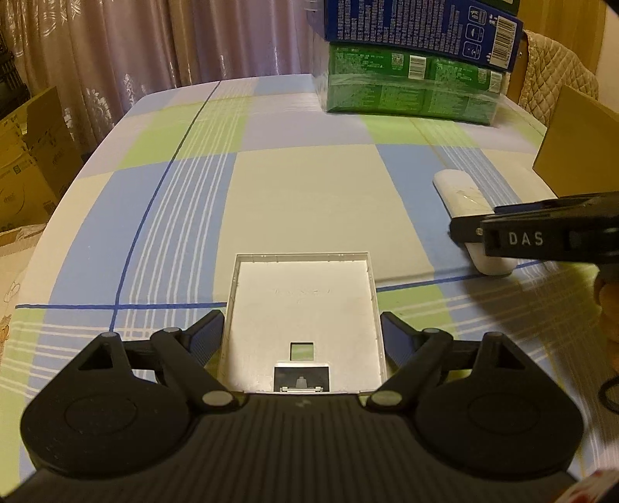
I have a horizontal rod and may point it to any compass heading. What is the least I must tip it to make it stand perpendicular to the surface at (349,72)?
5 deg
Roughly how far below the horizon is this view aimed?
51 deg
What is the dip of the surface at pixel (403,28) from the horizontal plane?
89 deg
